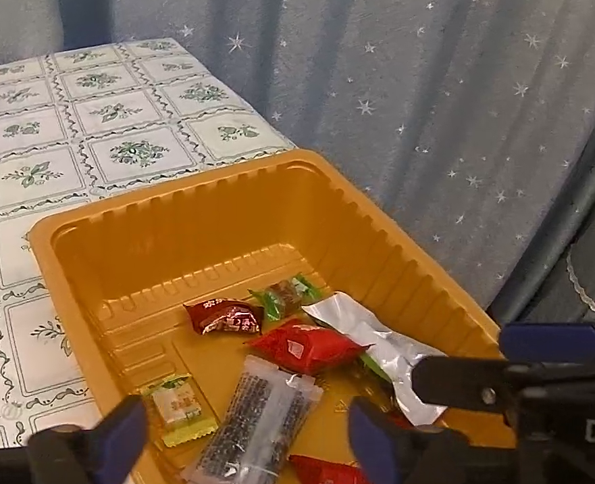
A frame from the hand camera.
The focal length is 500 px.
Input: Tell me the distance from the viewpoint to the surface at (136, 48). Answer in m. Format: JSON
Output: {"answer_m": 0.628}
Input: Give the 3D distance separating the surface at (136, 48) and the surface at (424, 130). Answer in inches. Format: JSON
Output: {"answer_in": 26.0}
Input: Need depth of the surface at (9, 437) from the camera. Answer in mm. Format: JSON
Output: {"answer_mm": 235}
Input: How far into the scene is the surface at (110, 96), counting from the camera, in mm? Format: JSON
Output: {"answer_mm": 517}
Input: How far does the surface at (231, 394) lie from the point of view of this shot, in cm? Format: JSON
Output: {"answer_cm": 28.8}
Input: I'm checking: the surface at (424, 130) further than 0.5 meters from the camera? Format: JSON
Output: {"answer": true}
